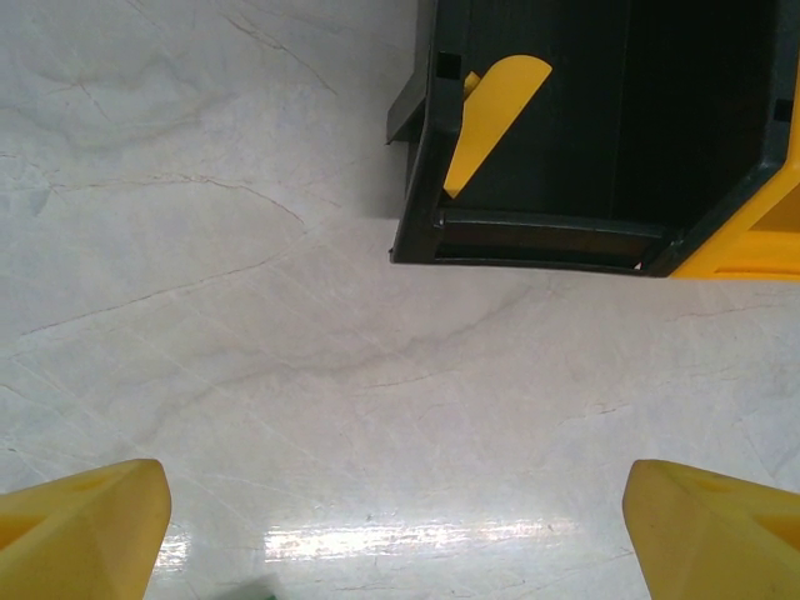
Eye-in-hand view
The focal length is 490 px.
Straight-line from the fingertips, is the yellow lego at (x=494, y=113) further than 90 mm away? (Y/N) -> Y
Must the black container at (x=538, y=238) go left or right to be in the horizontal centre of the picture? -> left
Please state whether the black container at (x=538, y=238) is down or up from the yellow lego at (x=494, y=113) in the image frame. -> down
